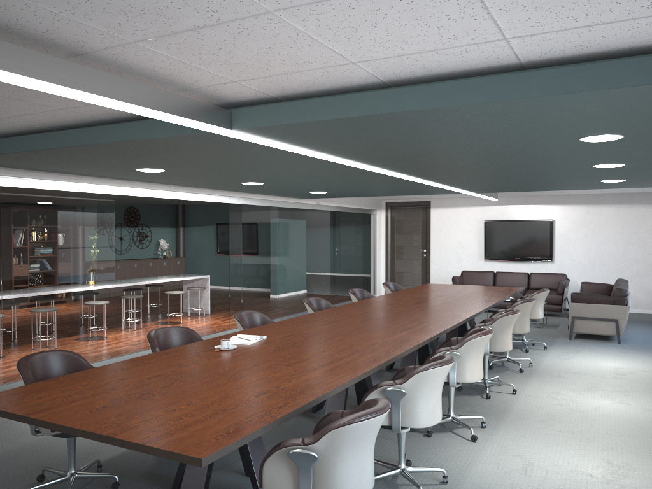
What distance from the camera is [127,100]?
2486 mm

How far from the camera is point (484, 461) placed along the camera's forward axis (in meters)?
3.60

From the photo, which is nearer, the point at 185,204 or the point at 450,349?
the point at 450,349

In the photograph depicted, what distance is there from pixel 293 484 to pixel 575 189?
644cm

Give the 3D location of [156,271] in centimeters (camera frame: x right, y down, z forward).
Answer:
(-423, 68, 1414)

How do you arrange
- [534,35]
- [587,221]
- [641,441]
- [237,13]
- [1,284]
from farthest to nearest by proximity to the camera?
[587,221] > [1,284] > [641,441] > [534,35] > [237,13]

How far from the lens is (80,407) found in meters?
2.44

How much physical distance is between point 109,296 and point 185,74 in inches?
163

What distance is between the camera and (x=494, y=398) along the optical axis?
4.96 metres

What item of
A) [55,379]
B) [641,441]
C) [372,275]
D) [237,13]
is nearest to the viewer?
[237,13]

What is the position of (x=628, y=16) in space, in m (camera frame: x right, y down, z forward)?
(1.02, -0.77, 1.91)

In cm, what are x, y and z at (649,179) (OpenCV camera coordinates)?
(350, -70, 611)

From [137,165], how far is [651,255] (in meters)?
9.24

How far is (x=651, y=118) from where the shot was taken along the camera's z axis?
282 cm

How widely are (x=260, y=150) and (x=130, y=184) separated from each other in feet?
9.43

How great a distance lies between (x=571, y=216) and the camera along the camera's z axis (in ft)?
35.4

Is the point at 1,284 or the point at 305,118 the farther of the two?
the point at 1,284

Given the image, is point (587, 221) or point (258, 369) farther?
point (587, 221)

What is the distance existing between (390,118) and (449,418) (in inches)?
94.2

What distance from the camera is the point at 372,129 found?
3134mm

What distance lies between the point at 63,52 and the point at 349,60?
1.17 m

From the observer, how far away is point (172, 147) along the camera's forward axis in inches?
149

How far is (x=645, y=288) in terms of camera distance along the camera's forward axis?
10.2 meters
